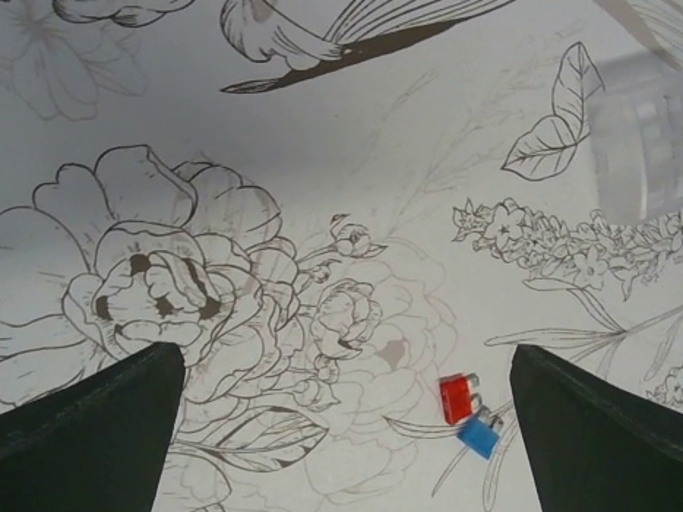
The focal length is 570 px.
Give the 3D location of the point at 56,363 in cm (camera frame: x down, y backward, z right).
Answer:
(3.6, -19.0, -9.5)

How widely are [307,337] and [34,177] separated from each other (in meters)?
0.108

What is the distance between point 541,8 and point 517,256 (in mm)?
104

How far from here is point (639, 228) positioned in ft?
0.906

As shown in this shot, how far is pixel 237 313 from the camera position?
0.690ft

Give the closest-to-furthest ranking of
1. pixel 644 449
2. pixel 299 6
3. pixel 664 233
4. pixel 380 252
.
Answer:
1. pixel 644 449
2. pixel 299 6
3. pixel 380 252
4. pixel 664 233

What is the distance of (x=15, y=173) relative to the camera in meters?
0.180

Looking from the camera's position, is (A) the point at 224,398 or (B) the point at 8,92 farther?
(A) the point at 224,398

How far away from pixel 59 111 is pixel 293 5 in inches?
3.41

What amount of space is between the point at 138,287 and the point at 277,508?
0.342 ft

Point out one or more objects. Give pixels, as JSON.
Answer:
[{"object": "clear plastic cover", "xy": [654, 132]}]

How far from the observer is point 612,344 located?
279 millimetres

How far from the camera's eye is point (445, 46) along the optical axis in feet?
0.747

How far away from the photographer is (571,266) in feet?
0.865

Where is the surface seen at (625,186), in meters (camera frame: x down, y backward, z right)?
(-0.033, -0.269, 0.134)

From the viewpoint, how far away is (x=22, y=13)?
176mm

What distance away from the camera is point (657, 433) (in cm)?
8.3

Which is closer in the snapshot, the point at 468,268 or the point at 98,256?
the point at 98,256
